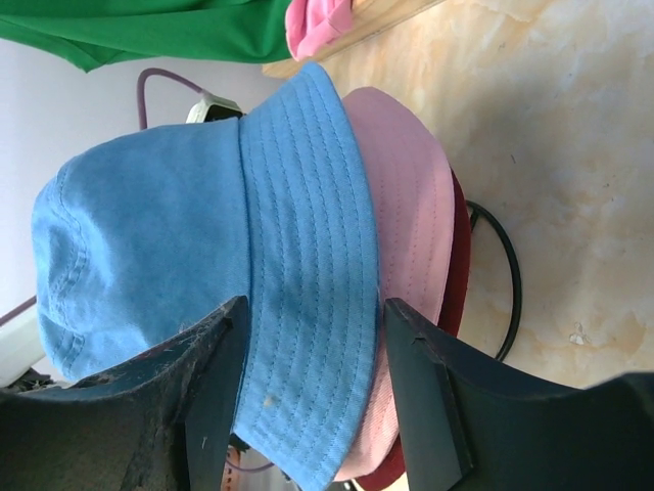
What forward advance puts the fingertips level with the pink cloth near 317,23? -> 349 mm.
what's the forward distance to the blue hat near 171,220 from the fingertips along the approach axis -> 38 mm.
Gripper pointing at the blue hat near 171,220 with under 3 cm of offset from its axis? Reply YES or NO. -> NO.
